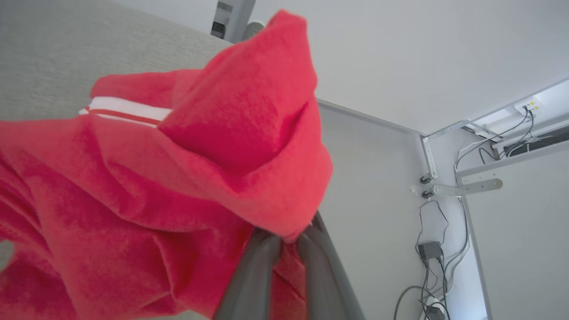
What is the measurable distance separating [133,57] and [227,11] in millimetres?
292

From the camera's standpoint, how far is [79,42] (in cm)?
21.9

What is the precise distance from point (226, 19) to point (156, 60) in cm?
28.6

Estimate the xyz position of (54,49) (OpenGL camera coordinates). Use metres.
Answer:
(-0.227, 0.108, -0.203)

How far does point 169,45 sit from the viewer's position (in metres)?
0.274

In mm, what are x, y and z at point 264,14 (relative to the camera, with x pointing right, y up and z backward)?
(-45, 339, -505)

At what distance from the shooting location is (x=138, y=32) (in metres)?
0.259

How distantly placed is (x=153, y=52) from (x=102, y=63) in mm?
56

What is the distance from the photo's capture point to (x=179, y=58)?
0.893 feet

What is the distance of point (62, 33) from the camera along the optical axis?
0.701 feet

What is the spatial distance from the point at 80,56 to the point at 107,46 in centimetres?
3.0

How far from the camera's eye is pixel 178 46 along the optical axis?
278mm

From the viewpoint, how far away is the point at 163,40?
271 mm

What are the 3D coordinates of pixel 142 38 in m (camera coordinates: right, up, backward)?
(-0.171, 0.146, -0.259)

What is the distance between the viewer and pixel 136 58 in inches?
9.62

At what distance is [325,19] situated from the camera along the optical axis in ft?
1.800
